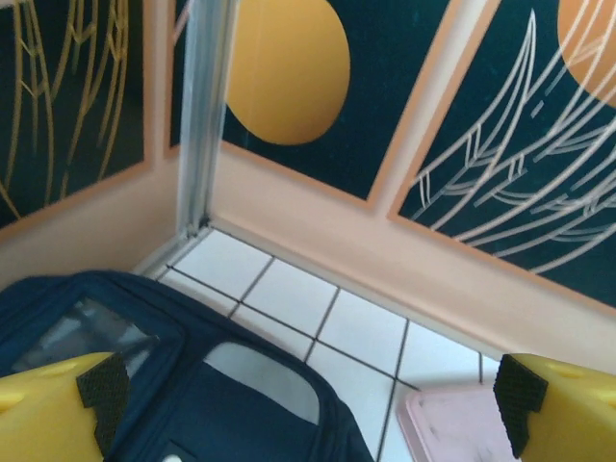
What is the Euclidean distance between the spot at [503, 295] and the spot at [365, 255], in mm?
They're about 181 millimeters apart.
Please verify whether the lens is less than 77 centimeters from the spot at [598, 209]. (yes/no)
yes
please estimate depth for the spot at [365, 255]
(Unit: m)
Depth: 0.524 meters.
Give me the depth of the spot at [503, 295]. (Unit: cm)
I'd say 47.8 centimeters.
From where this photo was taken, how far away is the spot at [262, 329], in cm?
Around 43.2 centimeters.
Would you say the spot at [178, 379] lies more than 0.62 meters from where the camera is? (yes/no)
no
